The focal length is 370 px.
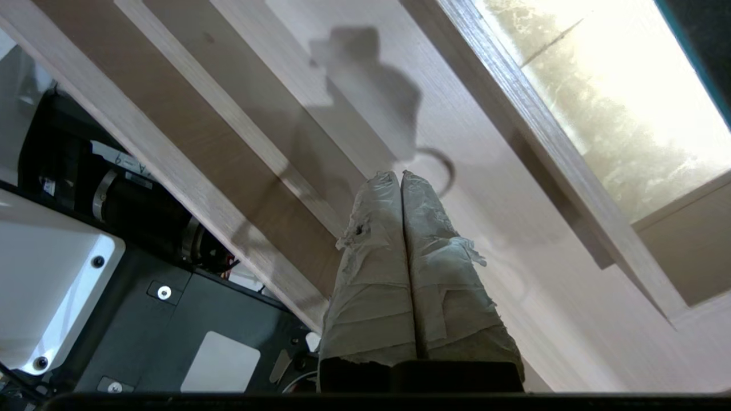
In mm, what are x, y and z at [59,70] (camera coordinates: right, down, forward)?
(-189, -83, 223)

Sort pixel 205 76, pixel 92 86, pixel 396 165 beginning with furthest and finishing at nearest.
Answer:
pixel 396 165 > pixel 205 76 > pixel 92 86

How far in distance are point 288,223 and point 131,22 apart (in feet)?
0.66

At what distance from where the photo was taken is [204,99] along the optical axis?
0.30m

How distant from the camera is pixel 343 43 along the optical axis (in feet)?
1.32

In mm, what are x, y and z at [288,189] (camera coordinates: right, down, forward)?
(-69, -15, 324)

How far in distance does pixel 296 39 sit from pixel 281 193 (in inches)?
7.77

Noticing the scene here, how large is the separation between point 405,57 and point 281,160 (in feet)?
0.59

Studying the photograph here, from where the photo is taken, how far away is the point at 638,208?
0.41 meters

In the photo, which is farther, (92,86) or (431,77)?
(431,77)

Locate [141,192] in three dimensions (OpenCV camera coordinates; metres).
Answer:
(-0.323, -0.020, 0.522)

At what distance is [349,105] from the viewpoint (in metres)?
0.42

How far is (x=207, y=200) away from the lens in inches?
9.91

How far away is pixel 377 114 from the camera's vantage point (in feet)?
1.39

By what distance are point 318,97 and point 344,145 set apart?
0.06m

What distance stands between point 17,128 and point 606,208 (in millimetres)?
685

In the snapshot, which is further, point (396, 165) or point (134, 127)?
point (396, 165)

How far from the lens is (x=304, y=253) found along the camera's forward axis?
0.961 feet

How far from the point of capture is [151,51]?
0.931 ft

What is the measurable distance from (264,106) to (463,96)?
214 millimetres

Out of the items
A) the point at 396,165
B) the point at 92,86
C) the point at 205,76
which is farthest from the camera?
the point at 396,165

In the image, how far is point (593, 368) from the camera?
0.49 m
